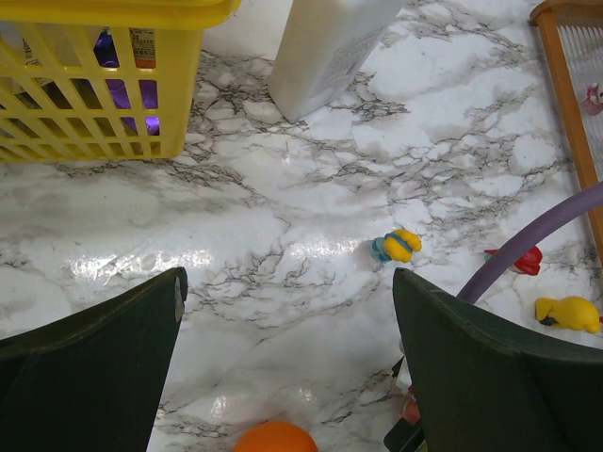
Input: Question for the scene: gripper goes 18 cm ahead in its facing direction — is the yellow toy at (x=572, y=313) still beyond it?
Output: No.
Input: do i go right to grab the yellow toy at (x=572, y=313)?
Output: Yes.
Input: Horizontal alignment with the orange ball requires moving which way, left or right?
Output: Left, that's it.
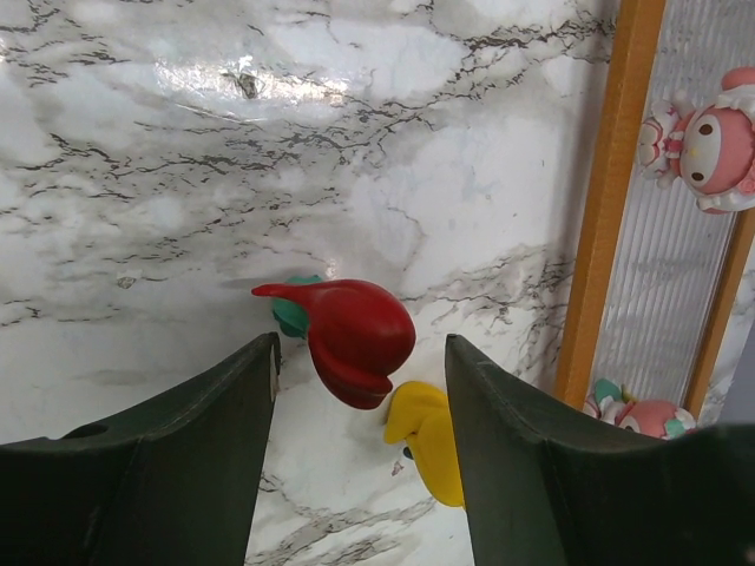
Input: do i go right to grab the yellow-haired figurine?
Output: Yes.
